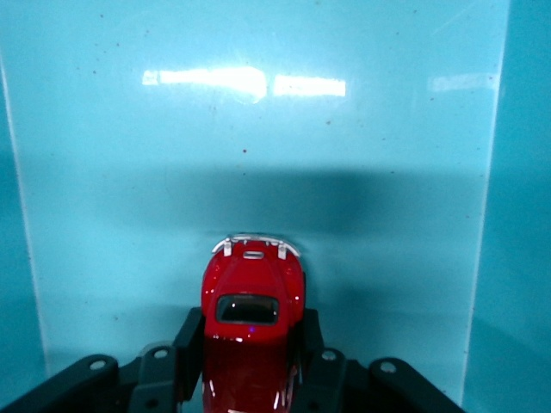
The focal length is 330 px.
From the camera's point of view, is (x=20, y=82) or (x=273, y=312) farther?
(x=20, y=82)

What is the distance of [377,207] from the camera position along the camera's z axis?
0.154 m

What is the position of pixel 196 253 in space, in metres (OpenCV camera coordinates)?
(-0.039, 0.022, 0.161)

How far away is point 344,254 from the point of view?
159mm

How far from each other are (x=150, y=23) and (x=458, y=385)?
0.226 meters

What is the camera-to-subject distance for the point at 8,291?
15.4 cm

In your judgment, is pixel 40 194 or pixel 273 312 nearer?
pixel 273 312

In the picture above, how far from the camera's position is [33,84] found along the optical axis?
5.85 inches

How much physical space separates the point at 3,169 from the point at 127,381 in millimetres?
115

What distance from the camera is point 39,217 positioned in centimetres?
16.0

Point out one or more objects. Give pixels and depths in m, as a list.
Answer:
- box walls (525, 215): 0.127 m
- toy (251, 288): 0.131 m
- box floor (258, 129): 0.149 m

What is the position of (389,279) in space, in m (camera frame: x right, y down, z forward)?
(0.054, 0.034, 0.160)

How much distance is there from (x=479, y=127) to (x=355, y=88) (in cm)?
5.8

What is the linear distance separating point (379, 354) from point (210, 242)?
102 millimetres

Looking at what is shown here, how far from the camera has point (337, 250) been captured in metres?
0.158

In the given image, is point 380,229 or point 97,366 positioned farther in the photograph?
point 380,229

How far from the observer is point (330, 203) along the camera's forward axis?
0.506 feet

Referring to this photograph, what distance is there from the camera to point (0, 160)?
15.0 cm
